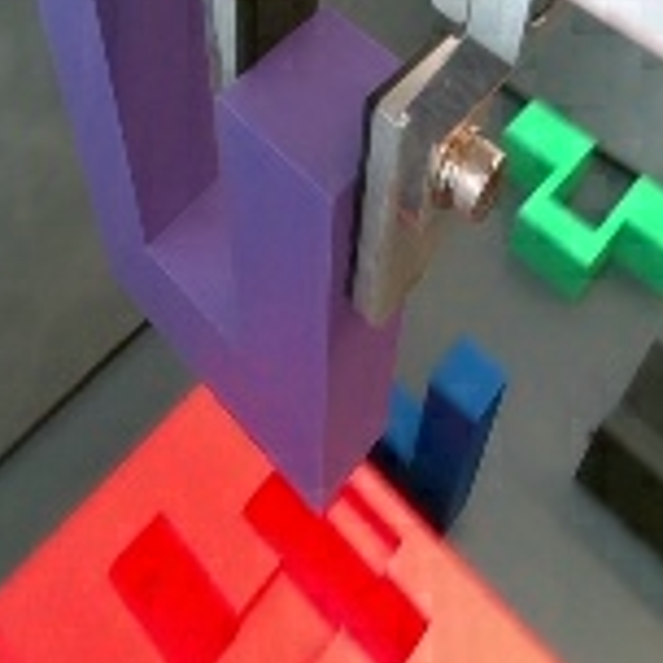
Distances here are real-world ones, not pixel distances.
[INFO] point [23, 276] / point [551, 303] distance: 15.0 in.
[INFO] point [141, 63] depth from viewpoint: 6.8 in.
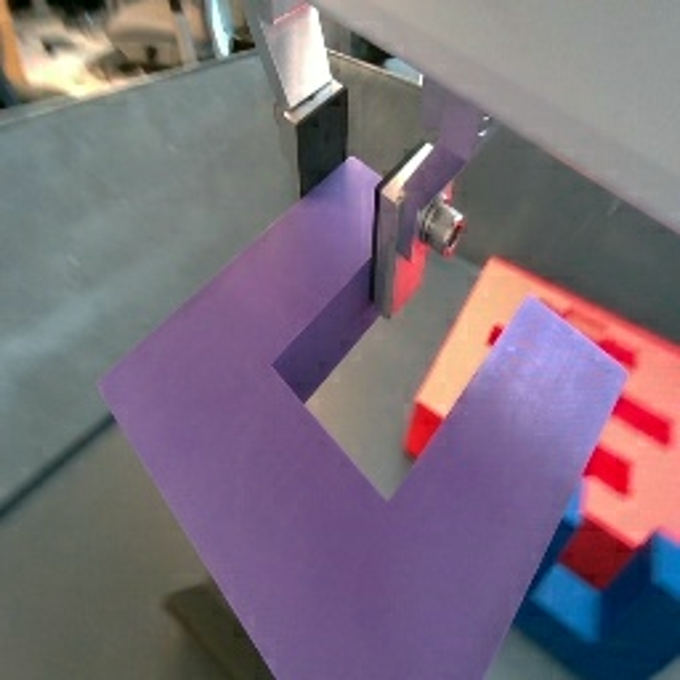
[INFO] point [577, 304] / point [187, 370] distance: 18.9 in.
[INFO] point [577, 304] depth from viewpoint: 18.6 in.
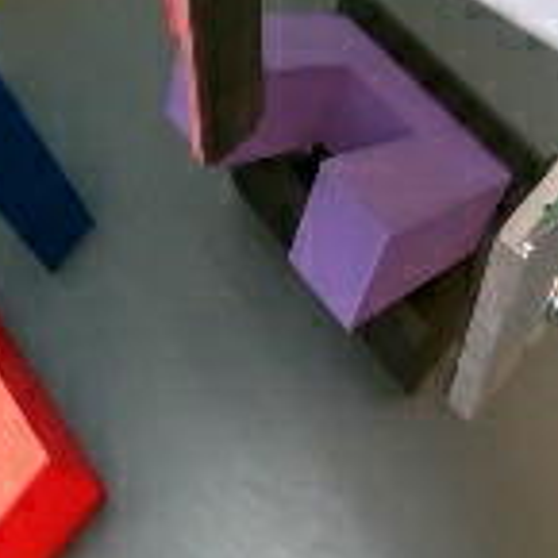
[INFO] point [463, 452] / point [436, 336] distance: 1.5 in.
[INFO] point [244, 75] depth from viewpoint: 6.7 in.
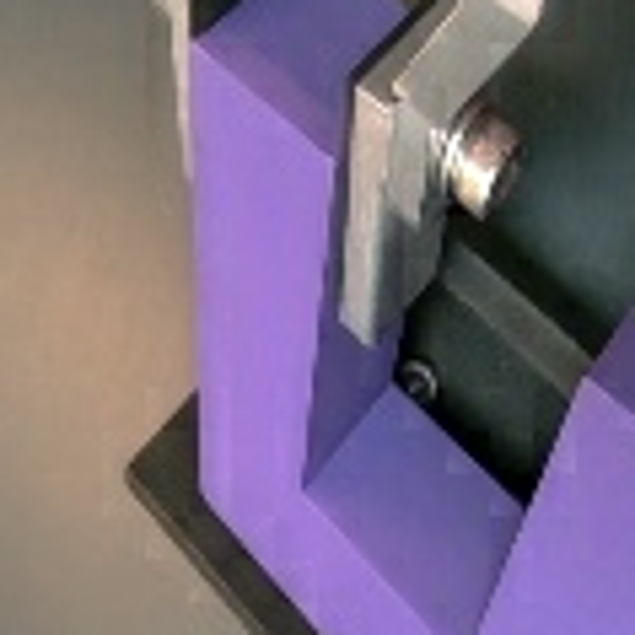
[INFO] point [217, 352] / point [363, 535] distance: 1.6 in.
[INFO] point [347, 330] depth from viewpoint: 6.0 in.
